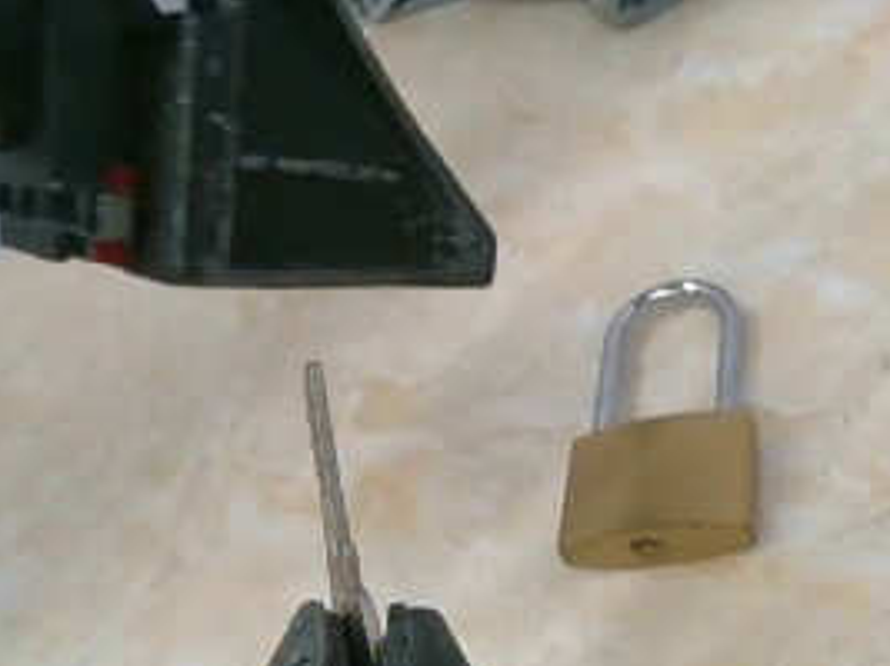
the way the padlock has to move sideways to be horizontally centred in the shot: left.
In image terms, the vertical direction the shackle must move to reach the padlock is down.
